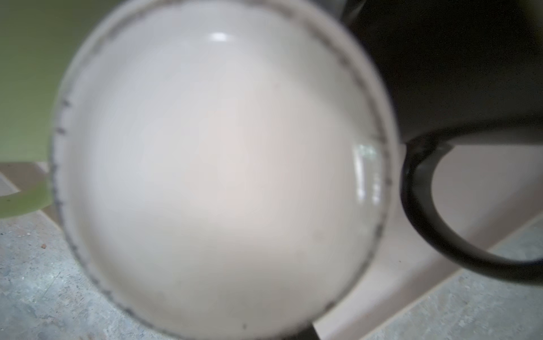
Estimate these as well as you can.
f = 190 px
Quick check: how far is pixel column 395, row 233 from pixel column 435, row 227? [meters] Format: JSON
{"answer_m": 0.043}

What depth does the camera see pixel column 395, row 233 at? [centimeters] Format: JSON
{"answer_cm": 12.7}

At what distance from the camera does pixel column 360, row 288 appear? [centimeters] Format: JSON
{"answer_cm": 13.5}

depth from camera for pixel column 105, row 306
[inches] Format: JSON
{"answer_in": 5.7}

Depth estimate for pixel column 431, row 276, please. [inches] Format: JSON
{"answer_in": 5.0}

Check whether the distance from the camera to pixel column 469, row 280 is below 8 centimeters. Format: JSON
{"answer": false}

